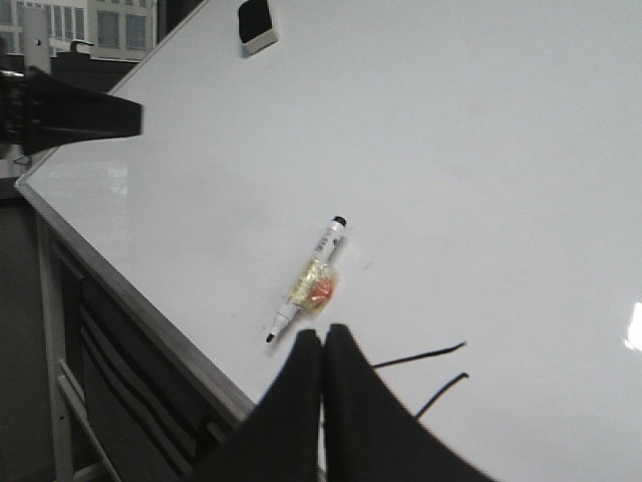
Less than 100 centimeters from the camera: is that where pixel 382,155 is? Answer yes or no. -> Yes
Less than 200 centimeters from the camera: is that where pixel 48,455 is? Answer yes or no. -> Yes
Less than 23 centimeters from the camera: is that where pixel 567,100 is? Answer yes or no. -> No
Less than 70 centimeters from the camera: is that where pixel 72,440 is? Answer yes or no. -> No
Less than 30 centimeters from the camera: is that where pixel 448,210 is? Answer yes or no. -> No
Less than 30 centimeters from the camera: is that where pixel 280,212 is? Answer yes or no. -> No
